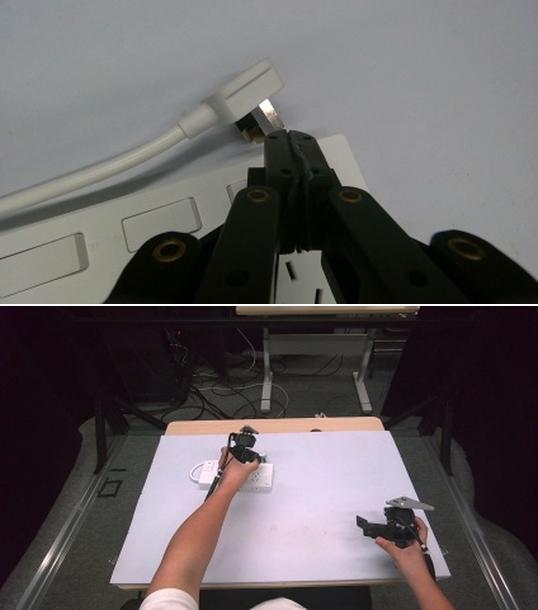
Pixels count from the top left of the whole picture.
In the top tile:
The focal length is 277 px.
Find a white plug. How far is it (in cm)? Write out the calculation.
Pixel: (244, 99)
Edges: (25, 208), (279, 76)
Size in pixels = √((279 - 25)² + (208 - 76)²) = 286 px
Real size ≈ 12.6 cm
Depth = focal length × real size / size in pixels = 277 × 12.6 / 286 = 12.2 cm
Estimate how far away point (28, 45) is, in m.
0.150
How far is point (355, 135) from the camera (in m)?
0.164
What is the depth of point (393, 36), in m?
0.189
